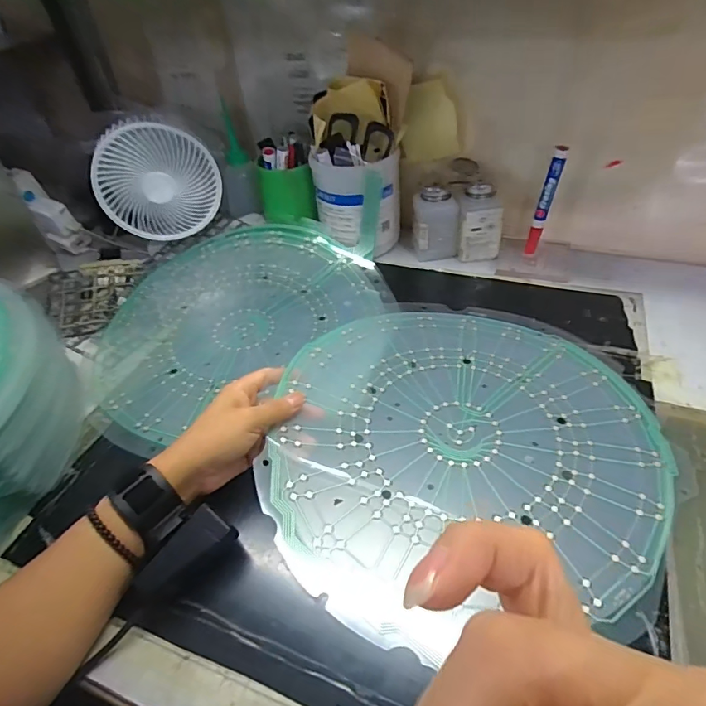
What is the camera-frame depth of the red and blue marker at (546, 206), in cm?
57.1
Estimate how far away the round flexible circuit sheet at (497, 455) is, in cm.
41.8
